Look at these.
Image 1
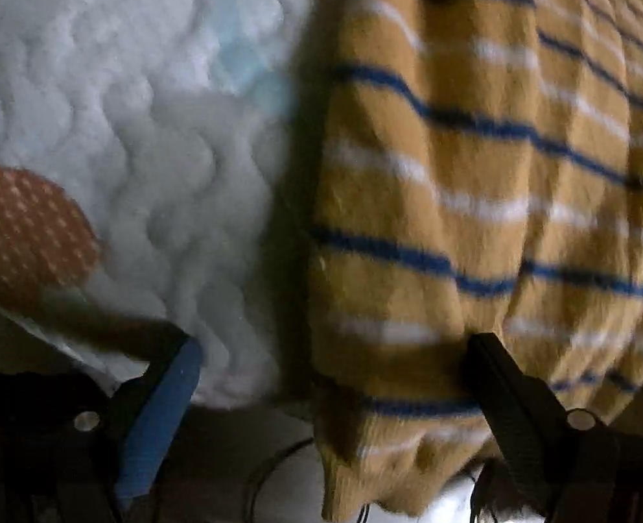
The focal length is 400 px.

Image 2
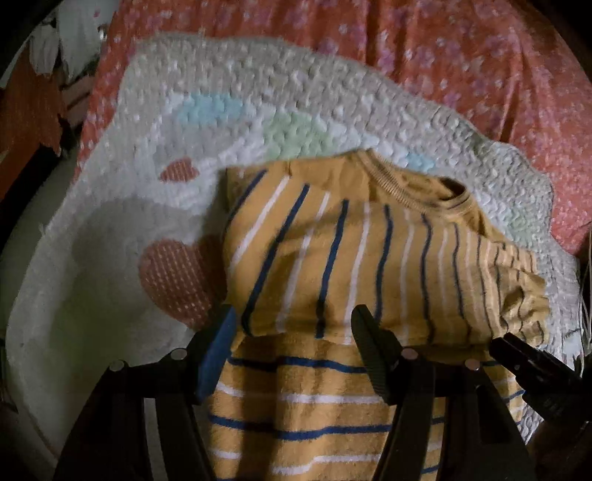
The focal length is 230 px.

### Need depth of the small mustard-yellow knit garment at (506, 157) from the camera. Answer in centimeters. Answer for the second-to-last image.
10.1

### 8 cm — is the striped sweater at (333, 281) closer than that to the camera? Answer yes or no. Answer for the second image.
no

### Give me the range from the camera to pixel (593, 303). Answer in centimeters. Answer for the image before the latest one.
11.9

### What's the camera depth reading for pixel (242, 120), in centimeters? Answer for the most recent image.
25.2

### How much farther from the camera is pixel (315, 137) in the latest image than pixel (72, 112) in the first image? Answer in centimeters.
16.8

